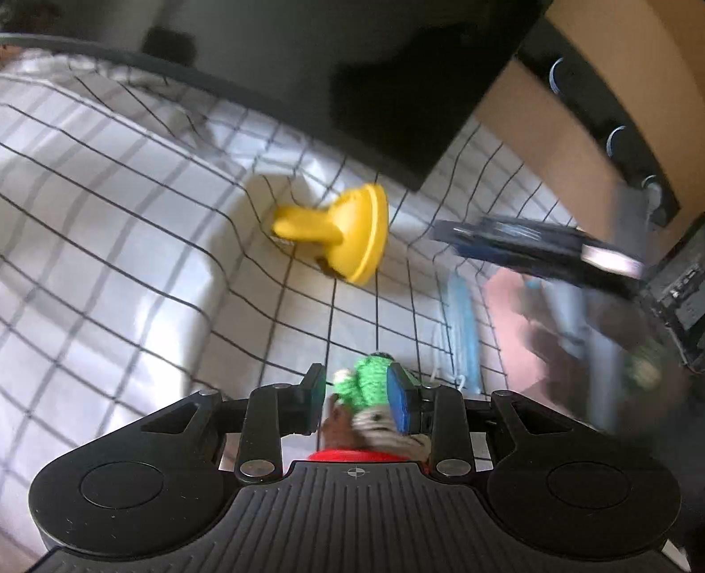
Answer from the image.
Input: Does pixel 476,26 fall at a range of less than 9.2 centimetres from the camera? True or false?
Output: false
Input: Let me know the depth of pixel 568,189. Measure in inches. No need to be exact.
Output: 18 inches
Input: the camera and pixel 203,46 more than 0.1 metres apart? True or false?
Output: true
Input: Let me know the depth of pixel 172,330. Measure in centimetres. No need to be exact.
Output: 18 centimetres
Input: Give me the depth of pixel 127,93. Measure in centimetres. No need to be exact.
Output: 22 centimetres
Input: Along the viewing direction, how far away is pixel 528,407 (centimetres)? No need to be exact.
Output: 8 centimetres
